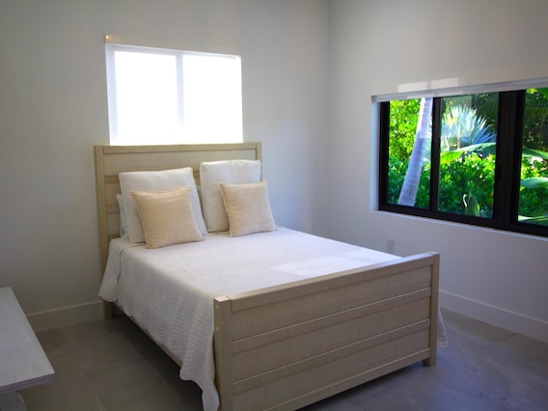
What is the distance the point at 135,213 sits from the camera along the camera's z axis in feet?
11.4

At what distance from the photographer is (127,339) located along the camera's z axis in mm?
3351

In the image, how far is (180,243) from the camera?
3.44 meters

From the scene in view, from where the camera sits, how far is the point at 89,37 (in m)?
3.49

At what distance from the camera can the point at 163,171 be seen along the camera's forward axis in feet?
12.2

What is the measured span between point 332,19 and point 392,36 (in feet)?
2.56

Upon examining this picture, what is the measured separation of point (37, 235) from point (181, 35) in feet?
5.94

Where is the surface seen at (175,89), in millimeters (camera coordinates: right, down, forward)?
(-770, -904, 3932)

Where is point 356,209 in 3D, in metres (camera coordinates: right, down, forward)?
(0.75, 0.04, 4.62)

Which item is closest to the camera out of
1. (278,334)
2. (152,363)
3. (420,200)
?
(278,334)

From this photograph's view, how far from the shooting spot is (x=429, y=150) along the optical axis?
13.5 ft

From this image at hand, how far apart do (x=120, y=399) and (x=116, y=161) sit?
172cm

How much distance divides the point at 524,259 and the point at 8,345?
3.05m

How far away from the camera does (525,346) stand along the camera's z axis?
318 centimetres

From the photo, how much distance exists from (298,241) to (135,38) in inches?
74.0

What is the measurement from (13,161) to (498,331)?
3.40 metres

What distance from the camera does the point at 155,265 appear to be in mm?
2935

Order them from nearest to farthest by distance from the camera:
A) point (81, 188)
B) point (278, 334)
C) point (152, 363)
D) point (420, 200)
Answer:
point (278, 334)
point (152, 363)
point (81, 188)
point (420, 200)

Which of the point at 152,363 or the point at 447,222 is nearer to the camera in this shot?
the point at 152,363

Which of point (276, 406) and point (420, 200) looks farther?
point (420, 200)

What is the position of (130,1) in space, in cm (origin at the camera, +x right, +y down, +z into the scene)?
(-103, -146, 362)

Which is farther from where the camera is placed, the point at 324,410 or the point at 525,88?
the point at 525,88

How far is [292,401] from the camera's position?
2379 mm
